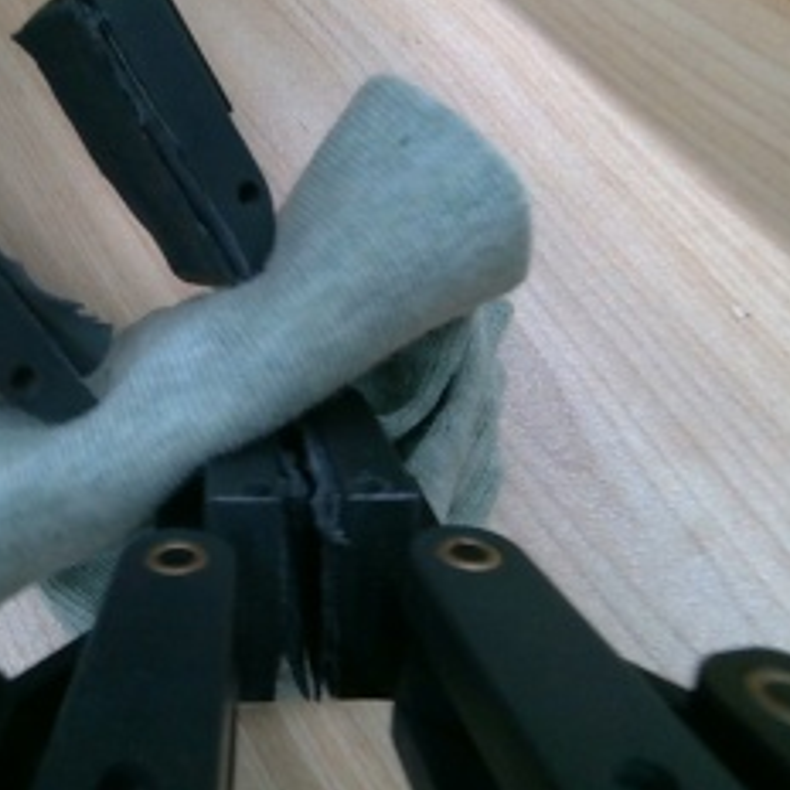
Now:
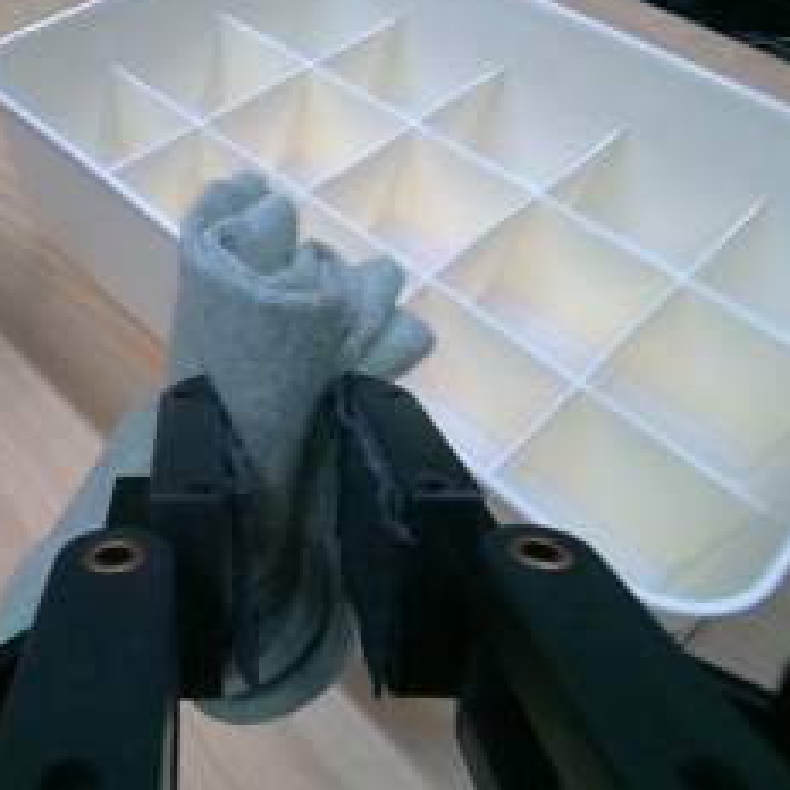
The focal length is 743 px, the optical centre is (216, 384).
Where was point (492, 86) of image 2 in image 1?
out of view
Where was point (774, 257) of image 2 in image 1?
out of view
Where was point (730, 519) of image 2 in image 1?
out of view
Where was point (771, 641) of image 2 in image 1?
out of view
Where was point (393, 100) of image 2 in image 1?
out of view
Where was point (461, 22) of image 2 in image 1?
out of view
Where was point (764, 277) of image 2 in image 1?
out of view
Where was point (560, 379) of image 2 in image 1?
out of view
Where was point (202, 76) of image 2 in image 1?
out of view
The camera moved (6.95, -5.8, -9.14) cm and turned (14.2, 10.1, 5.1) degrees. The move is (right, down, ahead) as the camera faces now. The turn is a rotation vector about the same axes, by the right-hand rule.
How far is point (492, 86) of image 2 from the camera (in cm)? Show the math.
Same point in image 1: out of view, so can't triangulate
Depth by eye ≈ 31.8 cm
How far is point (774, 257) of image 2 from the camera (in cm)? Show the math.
Same point in image 1: out of view, so can't triangulate
Depth by eye ≈ 27.6 cm
